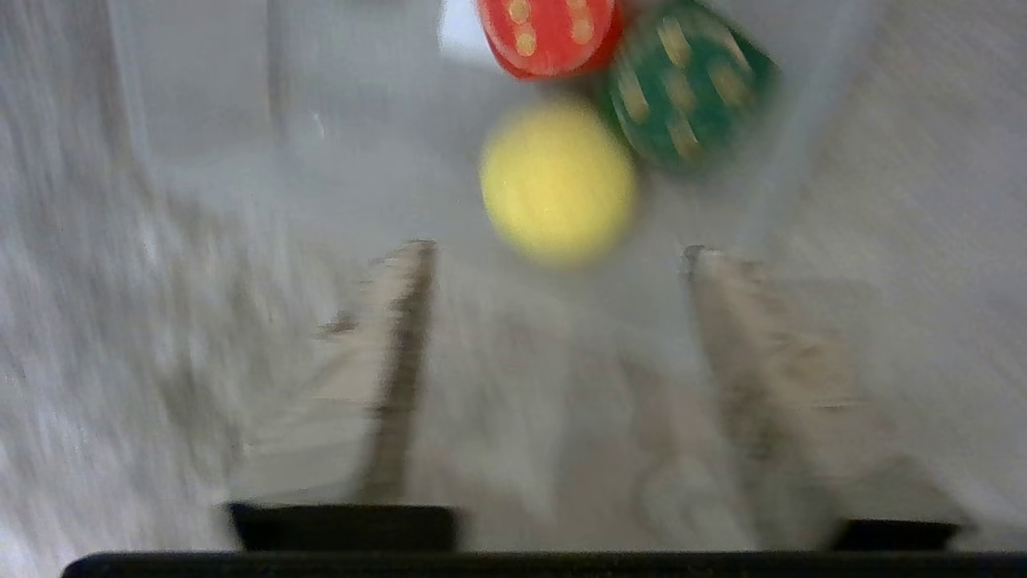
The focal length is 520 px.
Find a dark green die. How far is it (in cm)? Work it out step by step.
Position in the image: (690, 81)
Edges: (624, 38), (735, 132)
Size in pixels = sqrt((735 - 624)^2 + (132 - 38)^2) = 145 px
Physical size: about 5.3 cm
Distance from the camera = focal length * physical size / size in pixels = 520 * 5.3 / 145 = 19.0 cm
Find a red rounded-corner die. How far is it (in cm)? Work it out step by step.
Position in the image: (554, 37)
Edges: (487, 39), (619, 39)
Size in pixels = 619 - 487 = 132 px
Physical size: about 5.0 cm
Distance from the camera = focal length * physical size / size in pixels = 520 * 5.0 / 132 = 19.7 cm
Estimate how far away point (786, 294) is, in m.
0.248
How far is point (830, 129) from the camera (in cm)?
21.8
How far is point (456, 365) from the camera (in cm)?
33.3
